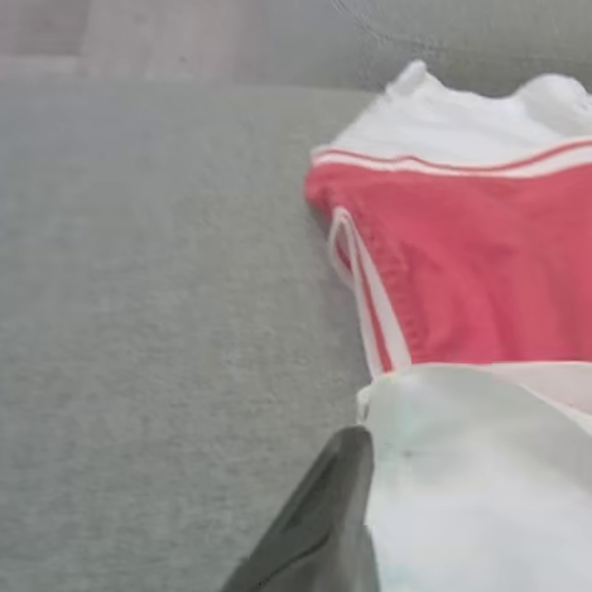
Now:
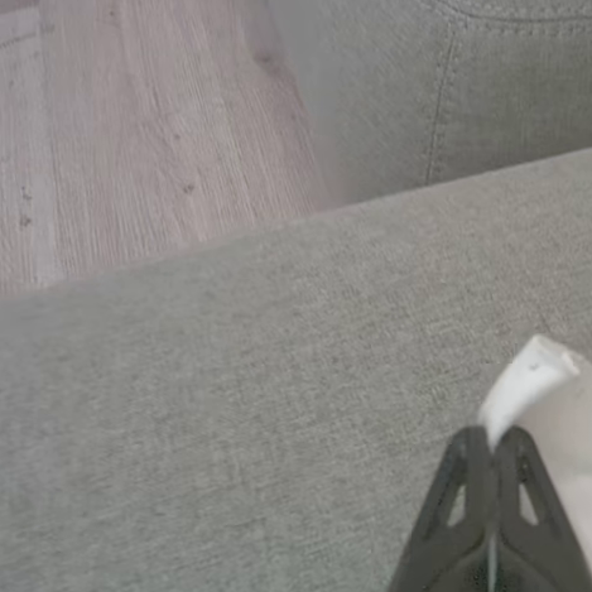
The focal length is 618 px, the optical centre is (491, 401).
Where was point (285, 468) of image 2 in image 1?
[188, 133]
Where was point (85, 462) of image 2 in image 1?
[61, 111]
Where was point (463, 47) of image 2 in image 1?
[377, 54]
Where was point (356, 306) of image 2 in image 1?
[258, 92]
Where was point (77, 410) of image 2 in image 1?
[64, 96]
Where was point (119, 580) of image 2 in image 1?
[64, 150]
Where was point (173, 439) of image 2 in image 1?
[121, 113]
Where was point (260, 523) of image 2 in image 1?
[164, 146]
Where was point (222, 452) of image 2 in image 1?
[151, 121]
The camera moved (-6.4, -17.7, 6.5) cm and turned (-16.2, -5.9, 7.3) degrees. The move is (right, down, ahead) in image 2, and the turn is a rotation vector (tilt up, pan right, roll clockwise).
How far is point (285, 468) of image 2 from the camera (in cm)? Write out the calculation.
Match in image 1: (188, 133)
Lens distortion: small
With the camera's turn undone = (188, 133) rotated by (16.2, 5.9, -7.3) degrees = (173, -43)
Shift in y = -43 − 468 = -511 px
Pixels from centre = -43 − 401 = -444 px
Depth = (focal length × move down − pixels from centre × move ahead) / shift = (618 × (-17.7) − (-444) × 6.5) / (-511) = (-10938.6 − (-2886)) / (-511) = -8052.6 / (-511) = 15.8 cm
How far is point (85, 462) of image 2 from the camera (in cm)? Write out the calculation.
Match in image 1: (61, 111)
Lens distortion: too large to triangulate
Depth by eye ≈ 15.5 cm
